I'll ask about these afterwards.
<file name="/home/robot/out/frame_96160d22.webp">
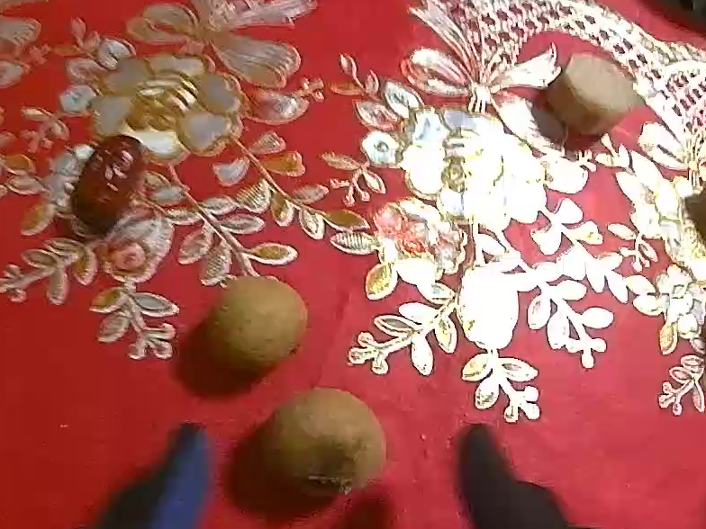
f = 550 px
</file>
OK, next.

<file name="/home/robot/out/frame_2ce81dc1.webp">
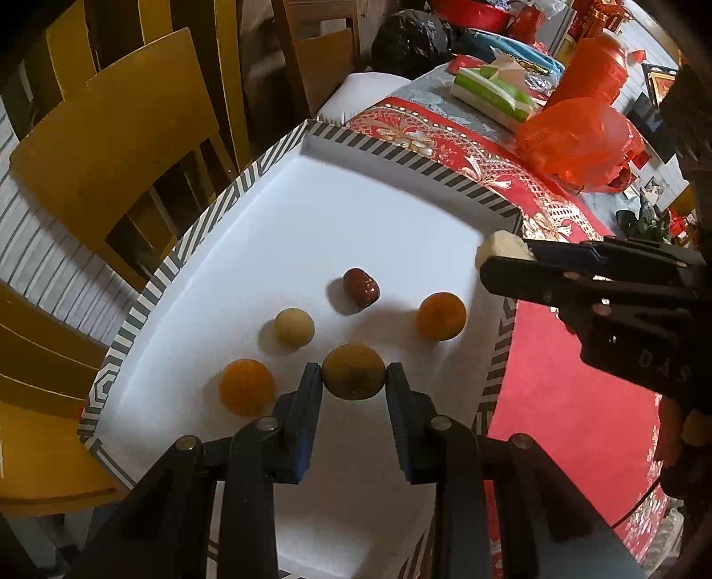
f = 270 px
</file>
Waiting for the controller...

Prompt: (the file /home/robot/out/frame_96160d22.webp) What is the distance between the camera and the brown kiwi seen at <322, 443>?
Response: 11.9 cm

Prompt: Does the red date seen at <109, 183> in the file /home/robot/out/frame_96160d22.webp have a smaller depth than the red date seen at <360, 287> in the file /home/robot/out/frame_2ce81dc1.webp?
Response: Yep

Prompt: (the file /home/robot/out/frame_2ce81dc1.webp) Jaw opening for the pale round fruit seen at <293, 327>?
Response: 2.5 cm

